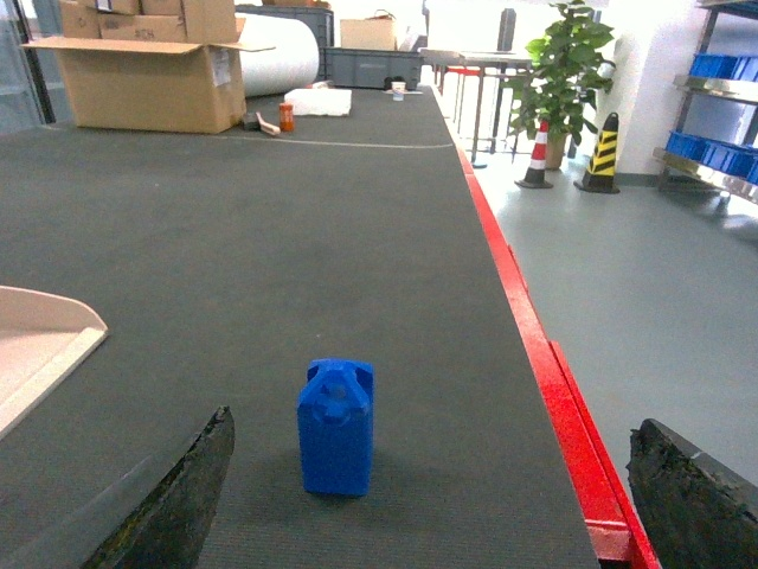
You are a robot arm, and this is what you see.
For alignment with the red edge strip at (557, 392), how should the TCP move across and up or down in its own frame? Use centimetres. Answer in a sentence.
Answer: You'd move 14.4 cm right and 23.2 cm down.
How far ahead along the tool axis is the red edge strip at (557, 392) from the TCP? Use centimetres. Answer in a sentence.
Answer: I'd say 26.3 cm.
